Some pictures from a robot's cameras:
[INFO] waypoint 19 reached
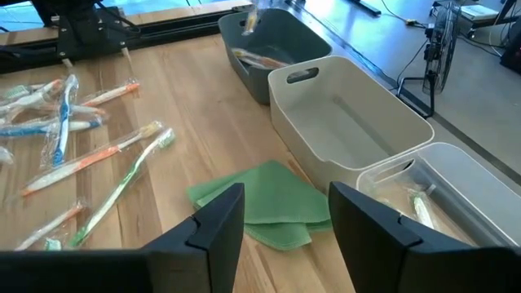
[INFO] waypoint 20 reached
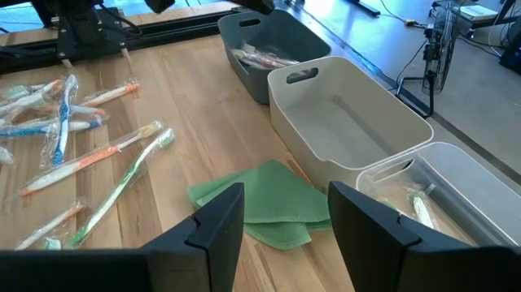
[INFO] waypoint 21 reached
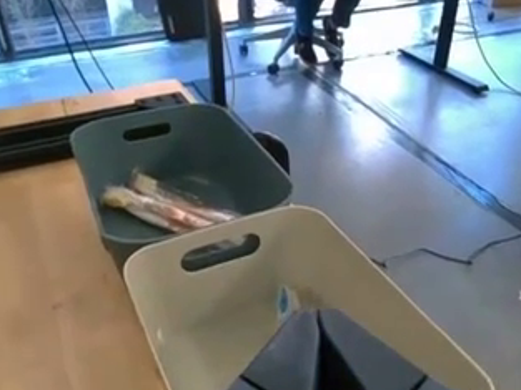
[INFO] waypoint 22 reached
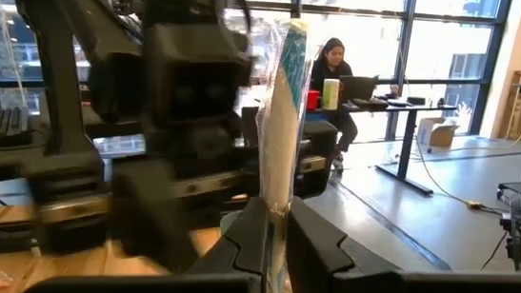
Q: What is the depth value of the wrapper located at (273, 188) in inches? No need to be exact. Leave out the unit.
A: 4
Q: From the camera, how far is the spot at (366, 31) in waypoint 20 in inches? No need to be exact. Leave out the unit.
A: 99
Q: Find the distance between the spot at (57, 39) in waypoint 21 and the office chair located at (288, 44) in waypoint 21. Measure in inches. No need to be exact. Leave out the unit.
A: 58
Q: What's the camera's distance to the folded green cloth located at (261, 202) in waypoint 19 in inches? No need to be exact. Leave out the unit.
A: 12
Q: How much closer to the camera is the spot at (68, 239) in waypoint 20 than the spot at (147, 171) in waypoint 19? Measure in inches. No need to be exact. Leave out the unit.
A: 3
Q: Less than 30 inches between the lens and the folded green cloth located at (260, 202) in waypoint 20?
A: yes
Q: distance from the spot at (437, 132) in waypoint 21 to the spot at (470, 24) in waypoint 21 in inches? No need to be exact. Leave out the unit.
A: 67
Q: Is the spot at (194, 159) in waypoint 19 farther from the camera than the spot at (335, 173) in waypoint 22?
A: no
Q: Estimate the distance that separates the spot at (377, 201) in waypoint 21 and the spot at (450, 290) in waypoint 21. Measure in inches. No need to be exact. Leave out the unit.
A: 21
